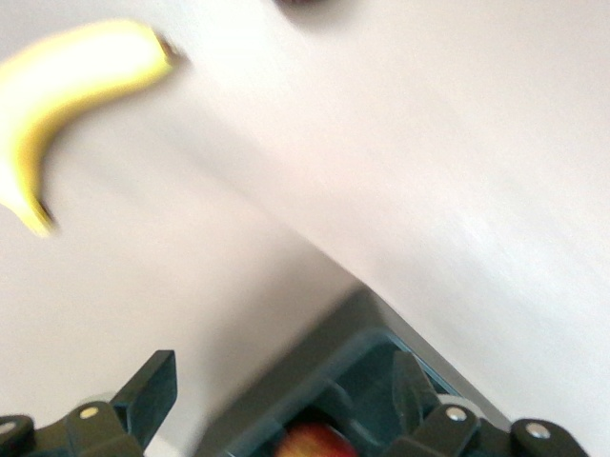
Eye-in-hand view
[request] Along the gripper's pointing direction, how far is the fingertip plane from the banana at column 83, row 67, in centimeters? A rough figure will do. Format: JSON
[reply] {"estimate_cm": 10}
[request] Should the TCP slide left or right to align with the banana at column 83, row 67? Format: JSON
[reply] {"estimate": "left"}
